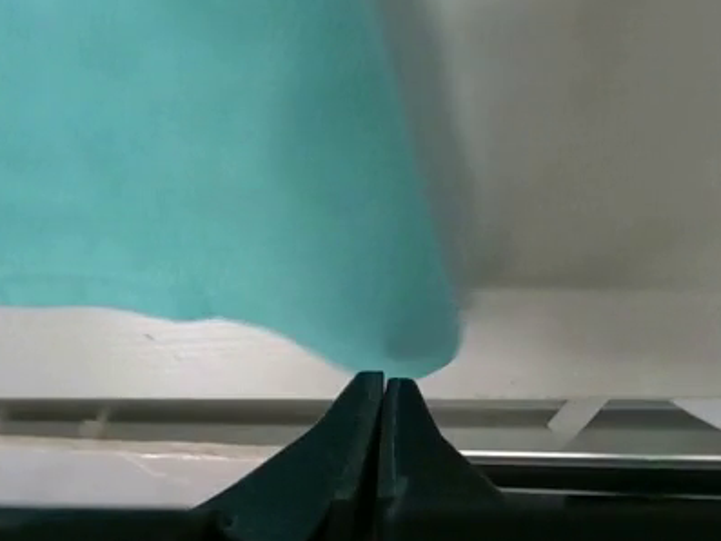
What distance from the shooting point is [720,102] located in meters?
0.115

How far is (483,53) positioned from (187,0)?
0.049 m

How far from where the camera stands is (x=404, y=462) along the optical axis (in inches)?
3.77

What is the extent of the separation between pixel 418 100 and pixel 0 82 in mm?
81

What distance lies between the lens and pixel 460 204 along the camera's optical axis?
147 millimetres

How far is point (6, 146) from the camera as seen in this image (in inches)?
6.27

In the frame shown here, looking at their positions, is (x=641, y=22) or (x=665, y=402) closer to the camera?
(x=641, y=22)

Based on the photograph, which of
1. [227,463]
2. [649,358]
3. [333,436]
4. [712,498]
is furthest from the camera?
[227,463]

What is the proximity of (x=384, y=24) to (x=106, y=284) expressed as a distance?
4.62 inches

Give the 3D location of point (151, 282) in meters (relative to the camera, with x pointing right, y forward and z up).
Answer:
(-0.055, 0.193, -0.003)

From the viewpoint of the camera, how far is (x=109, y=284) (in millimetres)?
198

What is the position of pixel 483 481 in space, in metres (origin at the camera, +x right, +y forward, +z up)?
(0.016, 0.089, -0.027)

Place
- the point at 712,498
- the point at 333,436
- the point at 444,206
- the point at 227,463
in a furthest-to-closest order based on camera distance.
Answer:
the point at 227,463 → the point at 712,498 → the point at 444,206 → the point at 333,436

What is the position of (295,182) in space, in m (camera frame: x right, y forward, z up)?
(-0.013, 0.146, 0.018)

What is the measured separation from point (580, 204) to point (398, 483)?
77mm

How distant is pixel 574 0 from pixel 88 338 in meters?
0.181

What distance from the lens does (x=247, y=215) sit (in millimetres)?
158

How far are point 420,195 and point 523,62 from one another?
0.035 m

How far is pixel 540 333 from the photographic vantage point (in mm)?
180

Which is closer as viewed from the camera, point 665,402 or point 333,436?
point 333,436

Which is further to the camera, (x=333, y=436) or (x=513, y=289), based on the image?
(x=513, y=289)

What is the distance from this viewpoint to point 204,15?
12.2cm

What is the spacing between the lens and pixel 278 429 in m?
0.272
